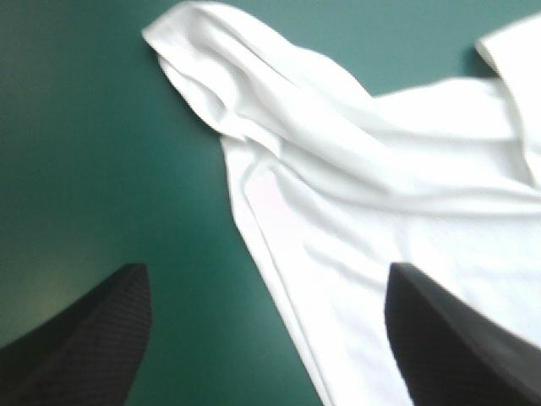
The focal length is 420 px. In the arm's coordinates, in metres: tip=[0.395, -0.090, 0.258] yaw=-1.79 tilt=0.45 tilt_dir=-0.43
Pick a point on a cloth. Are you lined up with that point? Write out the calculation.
Cloth: at (352, 182)
Going straight down, the gripper lands at: (246, 248)
Gap right in the image ≈ 0.077 m
Gap up in the image ≈ 0.044 m
Image right, in the arm's axes = (cos(yaw), sin(yaw)) = (cos(-1.79), sin(-1.79)) = (-0.217, -0.976)
Image up, in the arm's axes = (-sin(yaw), cos(yaw)) = (0.976, -0.217)
Move = gap right × image right + gap up × image up = 0.077 × (-0.217, -0.976) + 0.044 × (0.976, -0.217) = (0.026, -0.085) m
Goal = tip + move = (0.395, -0.090) + (0.026, -0.085) = (0.421, -0.175) m
Length of the move = √(0.026² + (-0.085)²) = 0.089 m
Lined up (within 0.02 m)? 0.089 ≥ 0.02, so no
